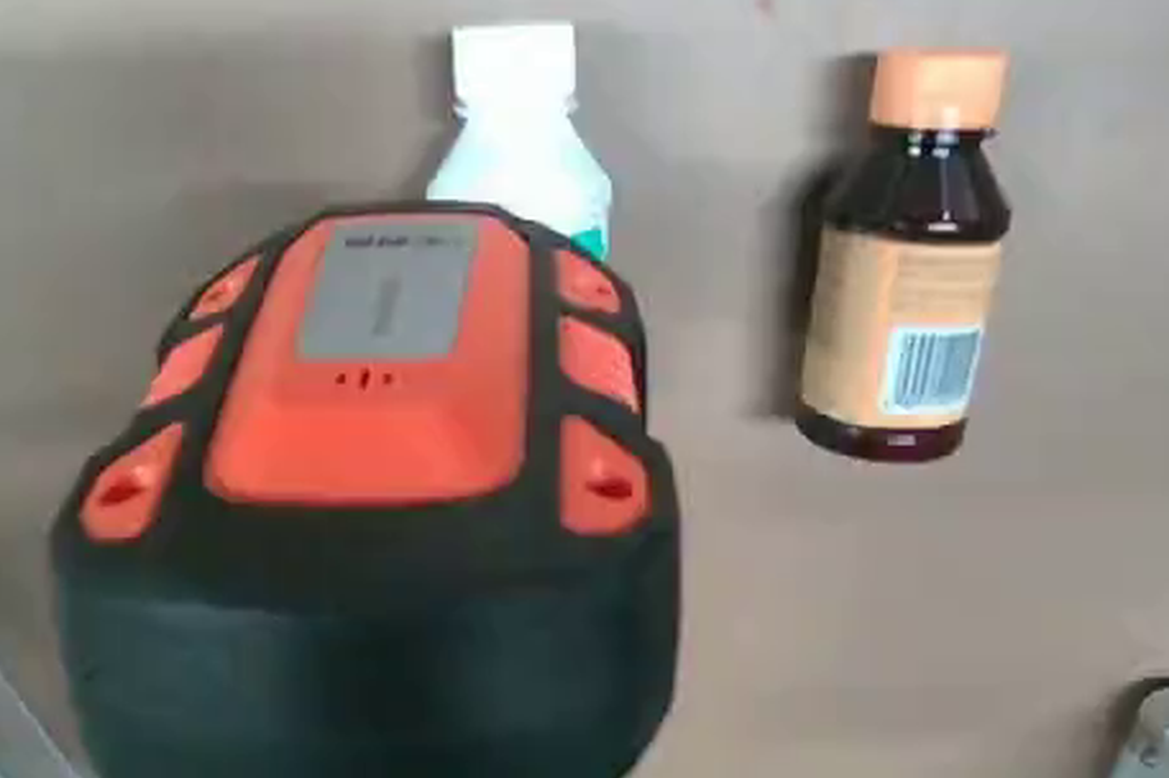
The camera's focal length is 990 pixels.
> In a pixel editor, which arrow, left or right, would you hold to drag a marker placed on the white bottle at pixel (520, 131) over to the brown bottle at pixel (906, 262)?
right
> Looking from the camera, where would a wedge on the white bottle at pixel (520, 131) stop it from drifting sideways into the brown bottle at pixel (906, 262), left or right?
right
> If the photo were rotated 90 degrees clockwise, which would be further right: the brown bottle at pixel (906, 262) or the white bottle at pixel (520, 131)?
the white bottle
